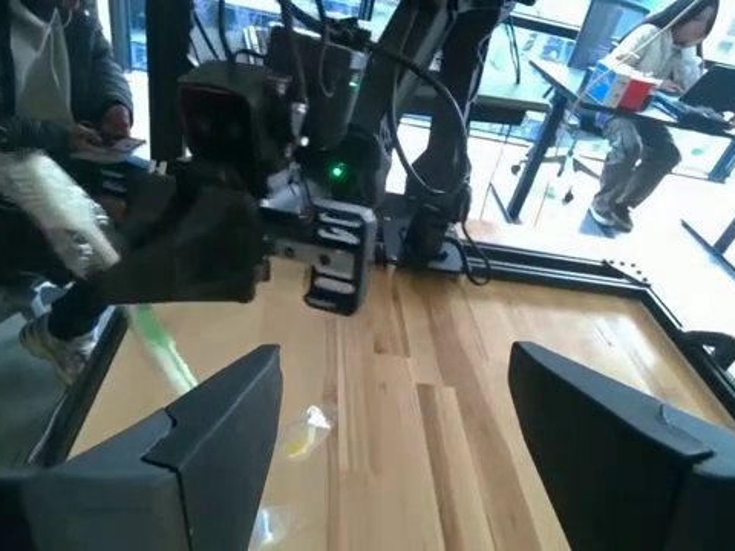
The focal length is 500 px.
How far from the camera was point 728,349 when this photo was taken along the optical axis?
690 mm

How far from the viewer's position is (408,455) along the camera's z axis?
47.1 centimetres

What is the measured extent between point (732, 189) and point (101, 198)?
4.287 metres

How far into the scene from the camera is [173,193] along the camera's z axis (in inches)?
9.95

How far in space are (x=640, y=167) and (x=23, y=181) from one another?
3409 millimetres

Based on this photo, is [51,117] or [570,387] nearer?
[570,387]

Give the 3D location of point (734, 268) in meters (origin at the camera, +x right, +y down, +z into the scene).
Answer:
(2.117, -0.039, 2.882)

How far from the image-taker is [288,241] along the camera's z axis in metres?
0.257

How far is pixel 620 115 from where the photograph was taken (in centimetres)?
228.4

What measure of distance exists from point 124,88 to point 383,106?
1049mm

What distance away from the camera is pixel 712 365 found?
67.0 cm

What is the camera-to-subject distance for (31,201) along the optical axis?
0.179 metres

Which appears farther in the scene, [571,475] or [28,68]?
[28,68]

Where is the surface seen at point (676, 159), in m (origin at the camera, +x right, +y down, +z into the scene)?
(1.820, -0.682, 2.942)

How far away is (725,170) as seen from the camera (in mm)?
3484

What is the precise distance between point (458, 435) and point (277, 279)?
296 millimetres

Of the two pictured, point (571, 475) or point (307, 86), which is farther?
point (307, 86)
